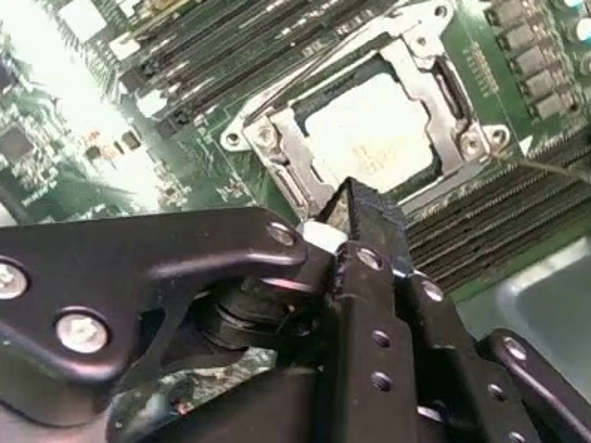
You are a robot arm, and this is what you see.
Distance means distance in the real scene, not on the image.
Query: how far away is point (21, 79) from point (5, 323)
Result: 193mm.
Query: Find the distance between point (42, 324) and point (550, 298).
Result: 228mm.
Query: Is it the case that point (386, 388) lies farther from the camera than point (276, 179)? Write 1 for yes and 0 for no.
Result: 0
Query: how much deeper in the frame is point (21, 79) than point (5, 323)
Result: 166mm.
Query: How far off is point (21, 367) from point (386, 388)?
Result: 49mm.
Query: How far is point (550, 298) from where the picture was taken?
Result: 249mm.
